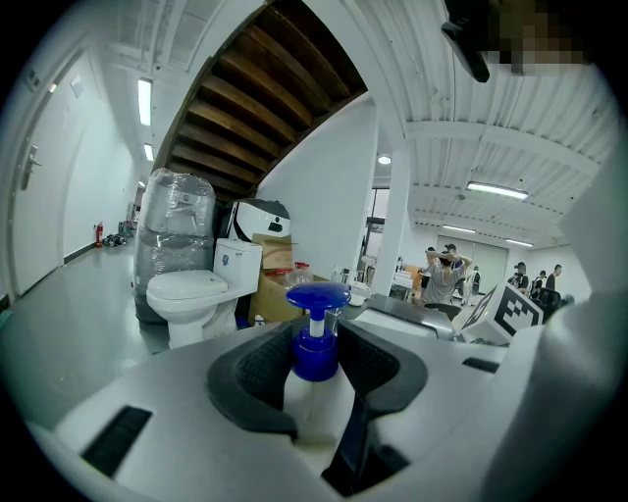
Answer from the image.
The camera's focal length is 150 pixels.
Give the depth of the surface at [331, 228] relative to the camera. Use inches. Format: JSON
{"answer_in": 52.1}
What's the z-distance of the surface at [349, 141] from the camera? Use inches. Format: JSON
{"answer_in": 50.5}
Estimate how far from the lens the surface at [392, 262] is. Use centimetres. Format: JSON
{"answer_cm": 175.2}
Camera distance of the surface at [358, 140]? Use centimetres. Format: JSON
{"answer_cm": 123.2}
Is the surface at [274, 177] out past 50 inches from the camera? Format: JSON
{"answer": true}
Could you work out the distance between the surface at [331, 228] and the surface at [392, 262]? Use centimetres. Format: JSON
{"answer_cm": 100.1}
